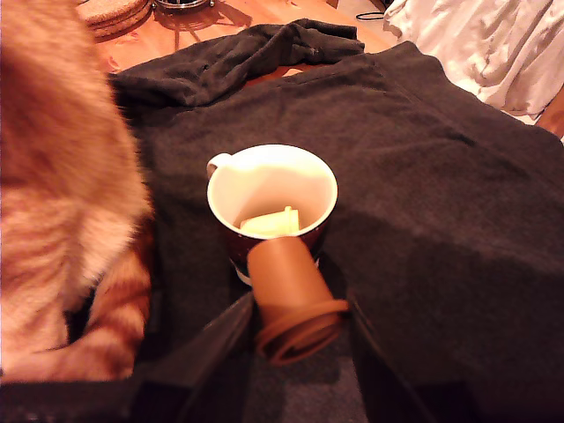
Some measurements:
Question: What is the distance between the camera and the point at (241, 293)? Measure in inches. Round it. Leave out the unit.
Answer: 11

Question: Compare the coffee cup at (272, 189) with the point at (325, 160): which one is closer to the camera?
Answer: coffee cup at (272, 189)

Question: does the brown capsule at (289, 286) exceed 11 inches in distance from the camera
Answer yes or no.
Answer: no

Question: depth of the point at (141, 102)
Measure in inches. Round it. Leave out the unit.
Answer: 16

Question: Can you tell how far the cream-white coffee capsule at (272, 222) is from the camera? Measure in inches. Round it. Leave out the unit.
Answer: 11

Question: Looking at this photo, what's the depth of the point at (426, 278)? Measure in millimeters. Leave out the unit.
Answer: 295

